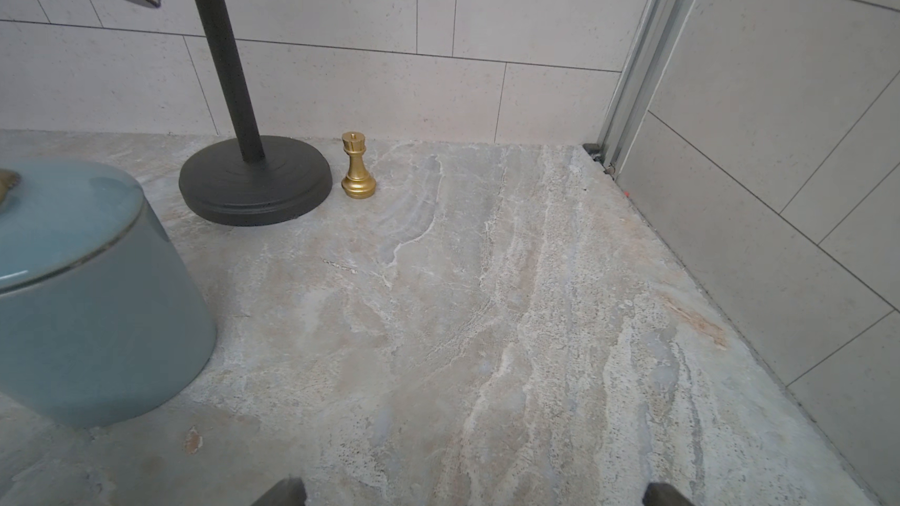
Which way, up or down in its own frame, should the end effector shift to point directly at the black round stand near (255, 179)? Up
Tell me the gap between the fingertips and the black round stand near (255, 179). Around 29.5 cm
